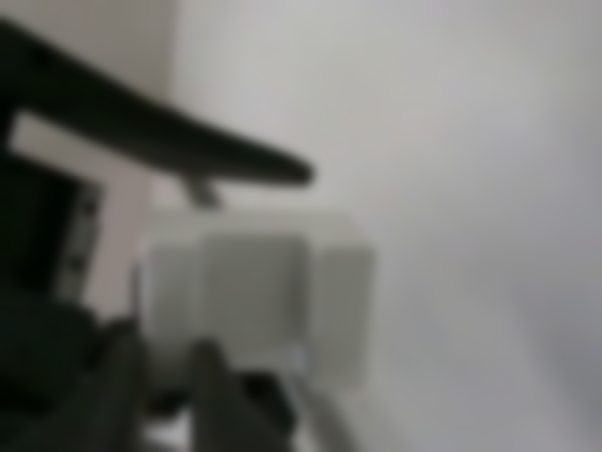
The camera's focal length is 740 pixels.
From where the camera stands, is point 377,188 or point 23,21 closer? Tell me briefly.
Point 377,188 is closer to the camera.

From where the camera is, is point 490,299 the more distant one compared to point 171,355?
yep

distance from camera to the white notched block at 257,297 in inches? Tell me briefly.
The depth is 5.7 inches.

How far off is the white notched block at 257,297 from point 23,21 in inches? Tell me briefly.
Roughly 25.0 inches.

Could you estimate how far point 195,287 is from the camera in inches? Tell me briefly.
About 5.6 inches.

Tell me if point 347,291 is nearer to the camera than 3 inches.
nope

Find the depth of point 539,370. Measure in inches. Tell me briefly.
Around 13.1 inches.

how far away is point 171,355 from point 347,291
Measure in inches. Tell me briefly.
roughly 1.4 inches

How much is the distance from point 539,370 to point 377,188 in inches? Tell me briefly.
It's about 5.8 inches.

